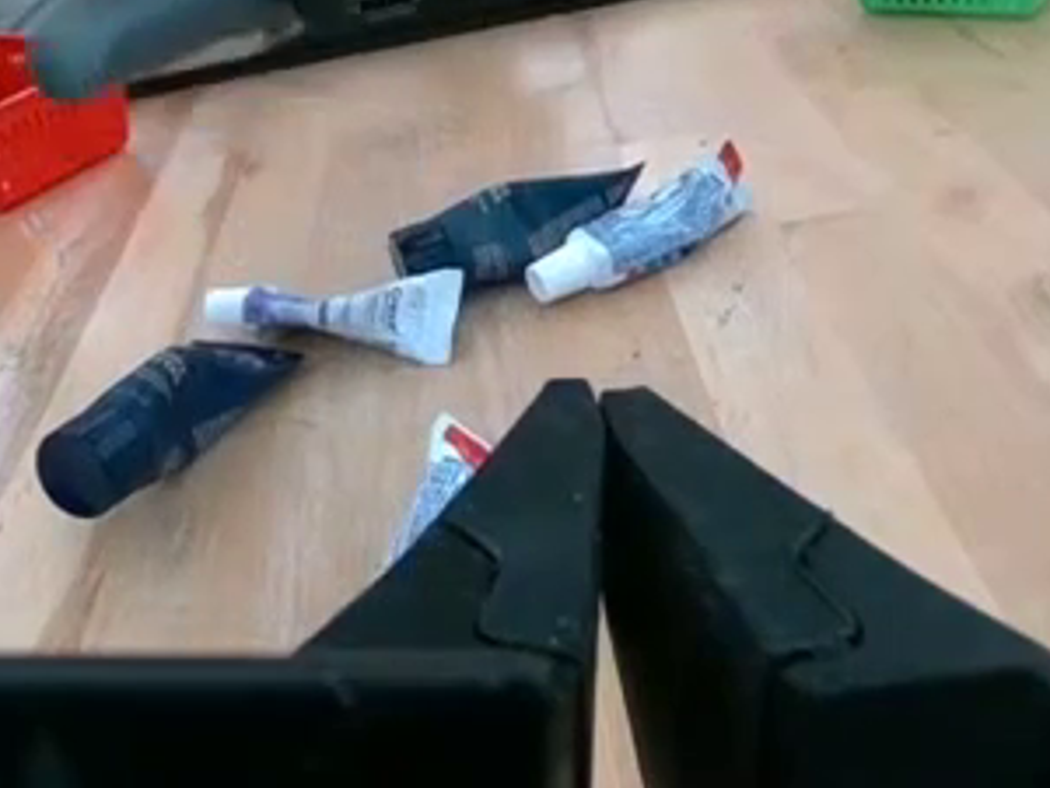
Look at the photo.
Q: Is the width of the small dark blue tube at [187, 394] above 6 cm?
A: No
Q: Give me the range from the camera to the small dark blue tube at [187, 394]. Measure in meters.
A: 0.364
